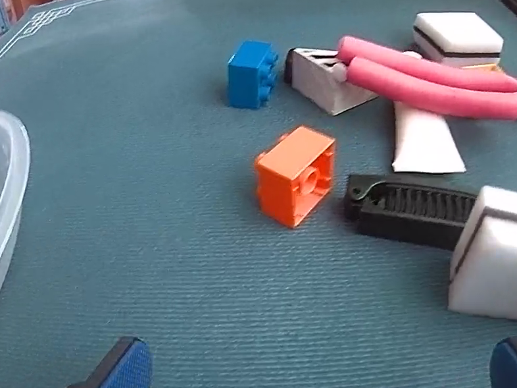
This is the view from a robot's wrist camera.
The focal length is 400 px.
Which way in the image, up or down, should the robot move the pink hair roller at pixel (x=431, y=87) to put it at the orange block at pixel (x=293, y=173)? Down
The pink hair roller at pixel (x=431, y=87) is the target. Which way does the orange block at pixel (x=293, y=173) have to move in the image to reach it, right or left? Right
Is the width of the orange block at pixel (x=293, y=173) larger than 2 cm? (yes/no) Yes
